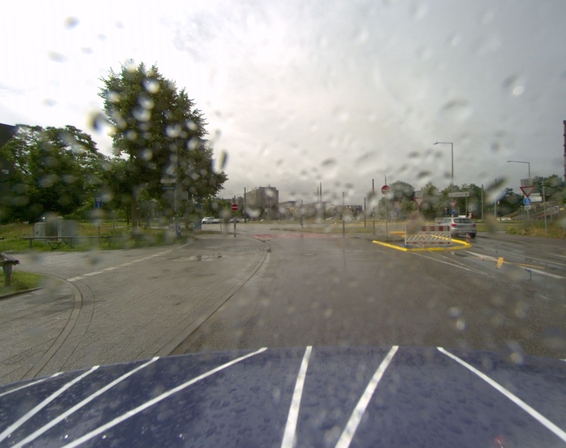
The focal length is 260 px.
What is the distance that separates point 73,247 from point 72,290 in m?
11.1

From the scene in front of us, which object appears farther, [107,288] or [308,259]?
[308,259]

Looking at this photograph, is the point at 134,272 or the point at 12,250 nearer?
the point at 134,272

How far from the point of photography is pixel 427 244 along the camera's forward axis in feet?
37.3

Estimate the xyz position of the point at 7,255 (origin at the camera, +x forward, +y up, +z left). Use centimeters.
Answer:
(1469, -155, 1386)

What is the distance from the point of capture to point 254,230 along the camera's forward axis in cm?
3170

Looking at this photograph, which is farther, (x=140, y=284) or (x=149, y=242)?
(x=149, y=242)

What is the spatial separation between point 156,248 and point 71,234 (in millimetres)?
6257

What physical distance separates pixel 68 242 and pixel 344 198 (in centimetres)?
1876

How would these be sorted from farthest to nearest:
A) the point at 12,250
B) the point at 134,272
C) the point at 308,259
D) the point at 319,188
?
the point at 319,188 → the point at 12,250 → the point at 308,259 → the point at 134,272

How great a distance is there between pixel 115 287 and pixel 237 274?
9.56 ft

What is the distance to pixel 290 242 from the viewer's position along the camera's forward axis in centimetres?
1614

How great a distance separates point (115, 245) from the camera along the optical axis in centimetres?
1556

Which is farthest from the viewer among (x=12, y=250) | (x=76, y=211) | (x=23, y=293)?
(x=76, y=211)

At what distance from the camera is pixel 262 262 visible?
9.63m

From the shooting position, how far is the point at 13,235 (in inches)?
765

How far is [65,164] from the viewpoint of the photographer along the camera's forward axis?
99.2ft

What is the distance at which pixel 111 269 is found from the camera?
9.13m

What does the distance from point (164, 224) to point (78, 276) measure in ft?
227

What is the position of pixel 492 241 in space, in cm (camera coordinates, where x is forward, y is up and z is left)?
(1477, -111, -1332)

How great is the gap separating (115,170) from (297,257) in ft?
41.6

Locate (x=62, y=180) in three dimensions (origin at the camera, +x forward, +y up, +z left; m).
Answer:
(28.93, 4.51, 22.42)

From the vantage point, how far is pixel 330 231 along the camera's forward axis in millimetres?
24840
